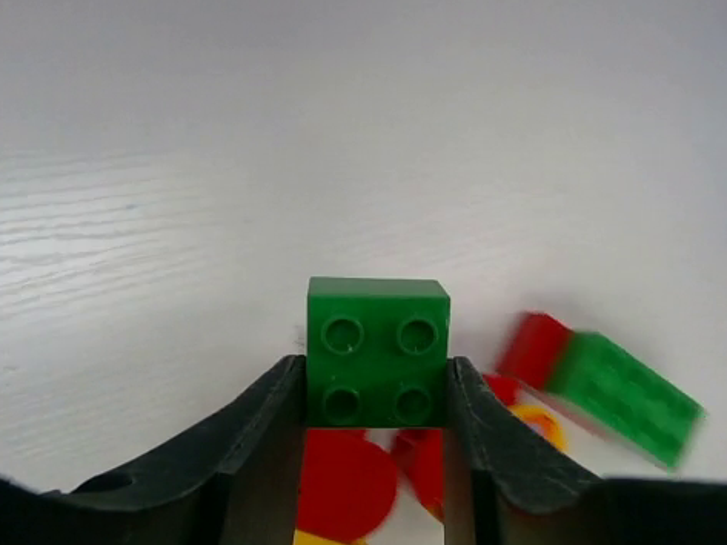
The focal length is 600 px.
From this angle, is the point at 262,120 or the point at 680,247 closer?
the point at 262,120

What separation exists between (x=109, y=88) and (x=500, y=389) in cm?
18.9

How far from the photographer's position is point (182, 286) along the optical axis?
235mm

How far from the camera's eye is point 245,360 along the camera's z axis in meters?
0.240

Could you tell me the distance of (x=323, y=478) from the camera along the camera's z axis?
213 millimetres

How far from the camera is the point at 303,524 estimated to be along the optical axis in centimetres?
21.0

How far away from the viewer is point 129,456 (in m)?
0.226

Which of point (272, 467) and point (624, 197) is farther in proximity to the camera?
point (624, 197)

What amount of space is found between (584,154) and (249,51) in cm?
16.1

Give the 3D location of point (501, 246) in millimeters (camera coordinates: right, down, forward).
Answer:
(63, -12, 273)

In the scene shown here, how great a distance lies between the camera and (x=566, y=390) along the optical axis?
0.777 feet

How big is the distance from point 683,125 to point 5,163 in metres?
0.308

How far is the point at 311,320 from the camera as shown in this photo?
0.126 metres

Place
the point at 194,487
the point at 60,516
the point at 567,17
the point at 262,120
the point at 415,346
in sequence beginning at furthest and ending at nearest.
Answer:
the point at 567,17 → the point at 262,120 → the point at 415,346 → the point at 194,487 → the point at 60,516

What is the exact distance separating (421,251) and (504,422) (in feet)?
0.550

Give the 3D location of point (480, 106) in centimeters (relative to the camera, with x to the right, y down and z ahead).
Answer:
(5.3, -7.5, 27.4)

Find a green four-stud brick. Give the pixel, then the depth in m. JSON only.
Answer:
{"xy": [377, 349], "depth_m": 0.127}

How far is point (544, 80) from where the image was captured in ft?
0.934
